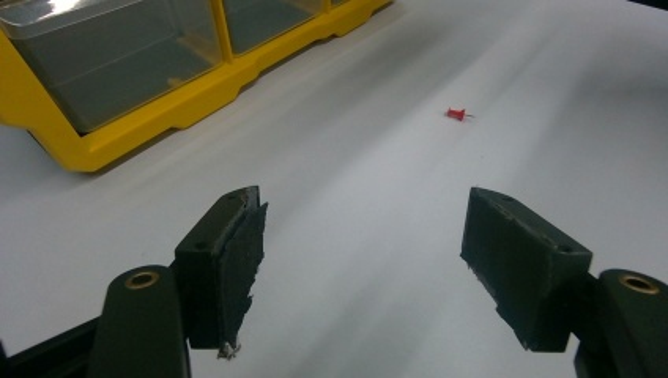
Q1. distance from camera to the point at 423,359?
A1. 6.7 in

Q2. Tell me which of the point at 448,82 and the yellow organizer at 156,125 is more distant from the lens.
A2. The point at 448,82

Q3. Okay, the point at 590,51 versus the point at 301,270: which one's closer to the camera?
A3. The point at 301,270

